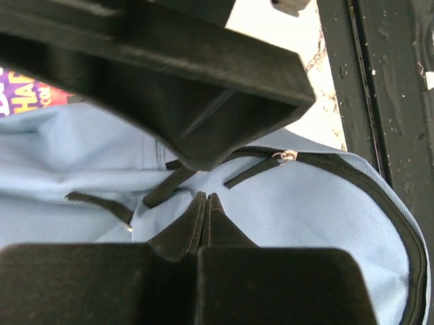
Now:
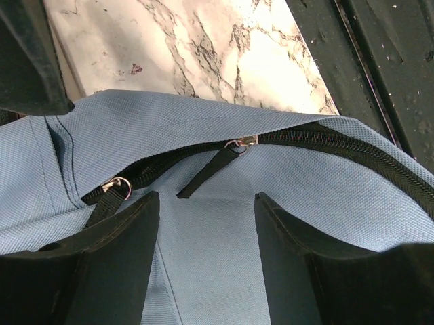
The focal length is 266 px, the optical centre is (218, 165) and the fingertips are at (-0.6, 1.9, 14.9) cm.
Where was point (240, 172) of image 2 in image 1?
[274, 178]
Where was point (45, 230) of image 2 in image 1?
[132, 178]
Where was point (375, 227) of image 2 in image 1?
[362, 238]
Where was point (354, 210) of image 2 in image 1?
[350, 223]
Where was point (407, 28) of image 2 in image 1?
[409, 113]
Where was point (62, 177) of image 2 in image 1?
[156, 145]
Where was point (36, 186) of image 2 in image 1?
[133, 147]
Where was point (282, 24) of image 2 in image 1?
[324, 85]
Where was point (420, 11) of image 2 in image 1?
[419, 103]
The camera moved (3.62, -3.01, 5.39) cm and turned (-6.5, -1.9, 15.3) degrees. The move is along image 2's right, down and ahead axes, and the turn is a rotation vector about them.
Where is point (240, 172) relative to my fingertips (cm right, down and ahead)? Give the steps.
Same point in image 1: (274, 178)
Lens distortion: small
Without the rotation = (274, 178) rotated by (6.5, 1.9, -15.3) degrees = (281, 132)
Parallax in x = 281 − 240 = 41 px
Pixels from centre = 281 − 218 = 63 px
Depth = (focal length × move right − pixels from centre × move ahead) ÷ parallax = (266 × 3.62 − 63 × 5.39) ÷ 41 = (962.92 − 339.57) ÷ 41 = 623.35 ÷ 41 = 15.2 cm
Right of the camera = (x − centre x) × depth ÷ focal length = (240 − 218) × 15.2 ÷ 266 = 1.3 cm
Down from the camera = (y − centre y) × depth ÷ focal length = (172 − 165) × 15.2 ÷ 266 = 0.4 cm
From the fingertips = (right, down, depth) − fingertips = (1.3, 0.4, 15.2) − (-0.6, 1.9, 14.9) = (1.9, -1.5, 0.3) cm
Between the fingers? maybe
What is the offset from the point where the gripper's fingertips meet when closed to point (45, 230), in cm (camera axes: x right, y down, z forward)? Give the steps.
Same point in image 1: (132, 178)
Lens distortion: small
Without the rotation = (132, 178) rotated by (6.5, 1.9, -15.3) degrees = (144, 169)
Parallax in x = 144 − 45 = 99 px
Pixels from centre = 144 − 218 = -74 px
Depth = (focal length × move right − pixels from centre × move ahead) ÷ parallax = (266 × 3.62 − (-74) × 5.39) ÷ 99 = (962.92 − (-398.86)) ÷ 99 = 1361.78 ÷ 99 = 13.8 cm
Right of the camera = (x − centre x) × depth ÷ focal length = (45 − 218) × 13.8 ÷ 266 = -9.0 cm
Down from the camera = (y − centre y) × depth ÷ focal length = (230 − 165) × 13.8 ÷ 266 = 3.4 cm
From the fingertips = (right, down, depth) − fingertips = (-9.0, 3.4, 13.8) − (-0.6, 1.9, 14.9) = (-8.4, 1.5, -1.1) cm
Between the fingers? no
